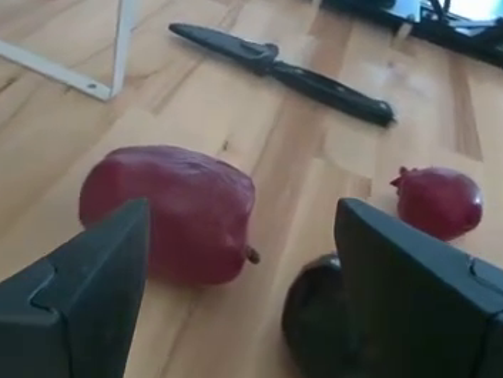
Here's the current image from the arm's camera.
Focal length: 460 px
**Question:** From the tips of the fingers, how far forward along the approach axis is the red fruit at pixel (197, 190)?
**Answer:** Depth-wise, along the approach, the red fruit at pixel (197, 190) lies in front of the fingers by 91 mm.

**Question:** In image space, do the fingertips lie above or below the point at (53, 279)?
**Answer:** The fingertips appear above the point at (53, 279) in the photo.

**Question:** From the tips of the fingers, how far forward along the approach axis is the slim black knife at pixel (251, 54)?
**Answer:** Depth-wise, along the approach, the slim black knife at pixel (251, 54) lies in front of the fingers by 303 mm.

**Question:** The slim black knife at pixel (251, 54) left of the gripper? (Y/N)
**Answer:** N

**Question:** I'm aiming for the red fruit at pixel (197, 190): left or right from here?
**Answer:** In the photo, the red fruit at pixel (197, 190) is found to the left of the gripper.

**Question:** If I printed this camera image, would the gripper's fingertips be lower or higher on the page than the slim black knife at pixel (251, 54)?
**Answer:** The gripper's fingertips are lower in the camera image.

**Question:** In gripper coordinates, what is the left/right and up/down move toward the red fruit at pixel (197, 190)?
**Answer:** The alignment correction needed for the red fruit at pixel (197, 190) in the gripper's frame is 15 mm left and 37 mm down.

